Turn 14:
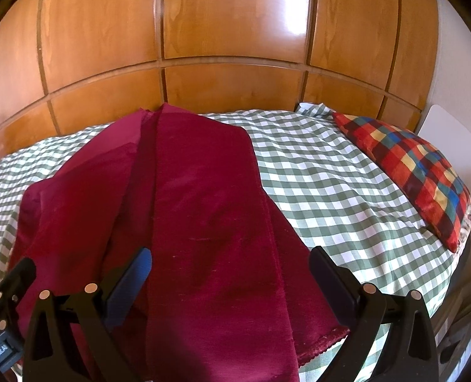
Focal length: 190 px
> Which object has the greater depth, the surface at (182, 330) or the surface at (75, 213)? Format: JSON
{"result": "surface at (75, 213)"}
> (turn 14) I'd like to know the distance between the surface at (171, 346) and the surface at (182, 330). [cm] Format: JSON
{"result_cm": 1.5}
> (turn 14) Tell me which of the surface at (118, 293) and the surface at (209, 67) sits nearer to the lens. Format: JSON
{"result": "surface at (118, 293)"}
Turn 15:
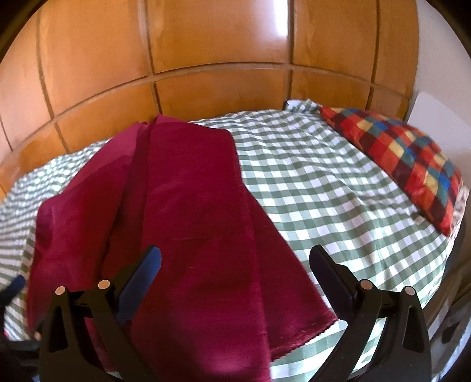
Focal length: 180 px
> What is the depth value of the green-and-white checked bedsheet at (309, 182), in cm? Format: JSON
{"result_cm": 26.6}
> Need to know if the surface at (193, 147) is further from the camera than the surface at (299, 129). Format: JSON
{"result": false}
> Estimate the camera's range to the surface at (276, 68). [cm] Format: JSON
{"result_cm": 42.4}
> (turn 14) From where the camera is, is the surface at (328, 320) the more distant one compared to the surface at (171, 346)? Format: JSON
{"result": true}
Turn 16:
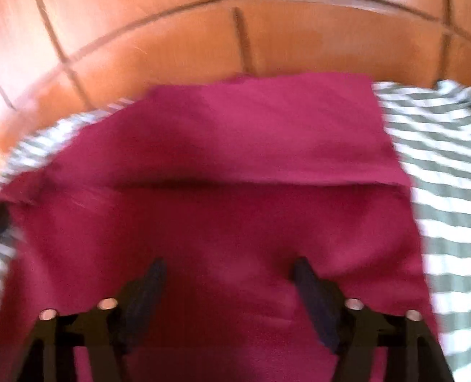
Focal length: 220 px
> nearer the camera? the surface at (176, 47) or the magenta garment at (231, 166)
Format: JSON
{"result": "magenta garment at (231, 166)"}
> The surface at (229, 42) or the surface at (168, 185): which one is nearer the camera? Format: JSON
{"result": "surface at (168, 185)"}
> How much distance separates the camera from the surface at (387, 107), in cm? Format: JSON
{"result_cm": 22.3}
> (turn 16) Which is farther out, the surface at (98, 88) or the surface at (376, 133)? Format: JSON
{"result": "surface at (98, 88)"}
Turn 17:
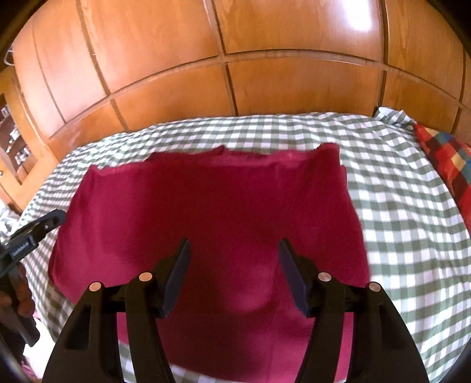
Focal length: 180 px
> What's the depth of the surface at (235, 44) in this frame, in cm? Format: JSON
{"result_cm": 30.1}
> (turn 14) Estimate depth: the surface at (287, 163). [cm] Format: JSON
{"result_cm": 31.2}
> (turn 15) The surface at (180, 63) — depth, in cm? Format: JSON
{"result_cm": 37.0}
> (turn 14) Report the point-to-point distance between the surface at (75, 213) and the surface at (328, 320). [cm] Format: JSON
{"result_cm": 30.0}
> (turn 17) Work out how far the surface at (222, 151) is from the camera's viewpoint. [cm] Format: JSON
{"result_cm": 27.0}
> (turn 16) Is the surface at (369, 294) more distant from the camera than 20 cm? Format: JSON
{"result": false}
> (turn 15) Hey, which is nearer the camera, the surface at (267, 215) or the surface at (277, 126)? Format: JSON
{"result": "surface at (267, 215)"}
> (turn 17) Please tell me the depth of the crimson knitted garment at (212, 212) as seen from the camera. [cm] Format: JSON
{"result_cm": 19.6}
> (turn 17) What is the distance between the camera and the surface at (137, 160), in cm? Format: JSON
{"result_cm": 35.3}
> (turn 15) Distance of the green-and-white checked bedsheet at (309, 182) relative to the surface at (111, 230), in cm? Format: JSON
{"result_cm": 29.0}
